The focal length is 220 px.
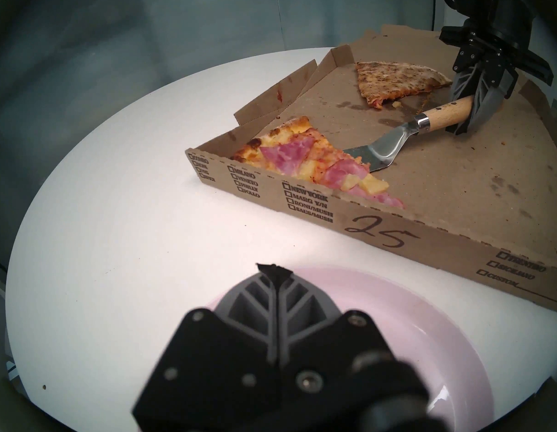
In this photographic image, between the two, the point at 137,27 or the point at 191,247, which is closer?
the point at 191,247

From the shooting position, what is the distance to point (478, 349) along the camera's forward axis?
0.111 m

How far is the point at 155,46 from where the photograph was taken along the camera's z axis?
0.579m

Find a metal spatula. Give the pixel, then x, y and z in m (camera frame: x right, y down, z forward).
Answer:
(376, 148), at (0.106, -0.072, 0.230)

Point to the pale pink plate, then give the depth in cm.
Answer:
(415, 320), 12.5 cm

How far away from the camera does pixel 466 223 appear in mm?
166

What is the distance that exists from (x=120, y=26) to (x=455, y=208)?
34.01 inches

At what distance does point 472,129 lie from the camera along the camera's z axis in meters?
0.250

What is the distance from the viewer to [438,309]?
11.8 centimetres

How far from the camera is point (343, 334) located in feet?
0.229

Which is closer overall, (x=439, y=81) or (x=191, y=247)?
(x=191, y=247)

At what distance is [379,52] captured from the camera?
50.9 centimetres

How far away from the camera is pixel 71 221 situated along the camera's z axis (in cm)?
24.6

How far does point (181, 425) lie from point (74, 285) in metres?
0.229

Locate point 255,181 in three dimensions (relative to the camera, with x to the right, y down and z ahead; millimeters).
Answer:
(-20, -31, 196)

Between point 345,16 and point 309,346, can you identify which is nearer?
point 309,346

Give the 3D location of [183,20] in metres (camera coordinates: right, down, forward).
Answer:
(-0.295, -0.605, 0.577)

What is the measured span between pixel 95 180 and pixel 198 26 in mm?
633

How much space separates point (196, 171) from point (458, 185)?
0.875 feet
